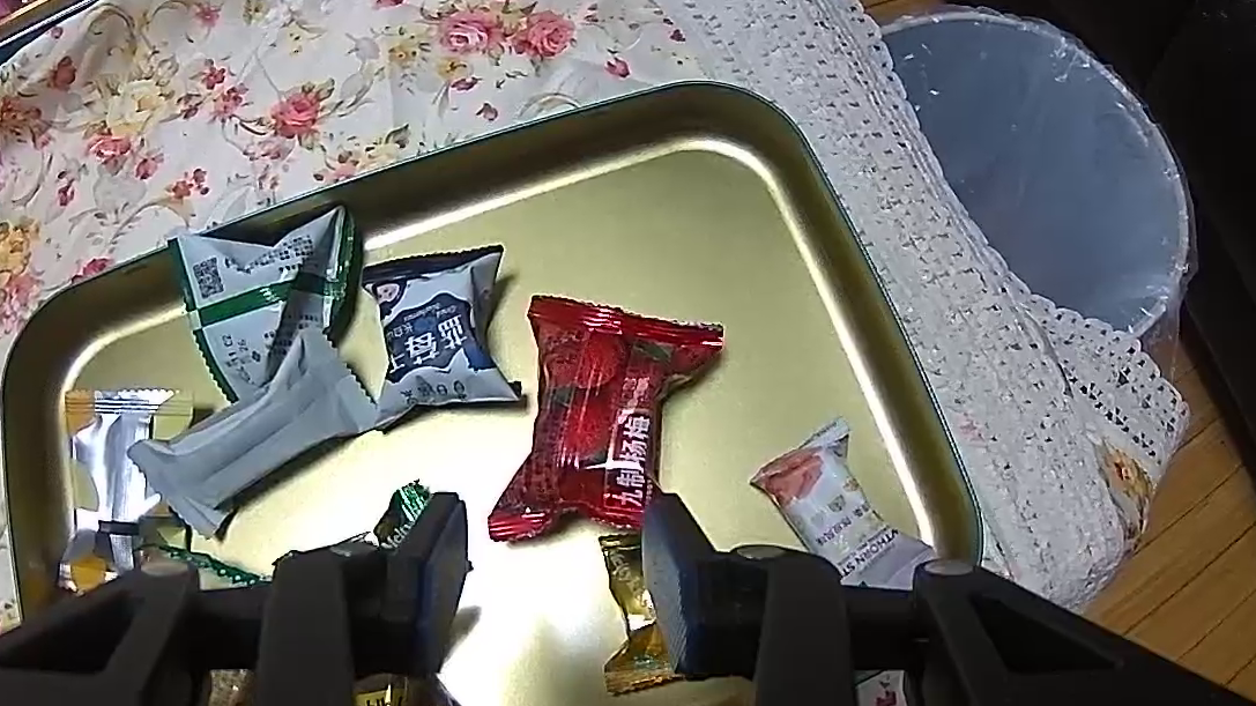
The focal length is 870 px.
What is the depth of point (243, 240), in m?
0.295
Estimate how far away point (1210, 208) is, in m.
0.453
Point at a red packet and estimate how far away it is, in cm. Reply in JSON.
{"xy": [610, 425], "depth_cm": 24.9}
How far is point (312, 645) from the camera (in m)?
0.072
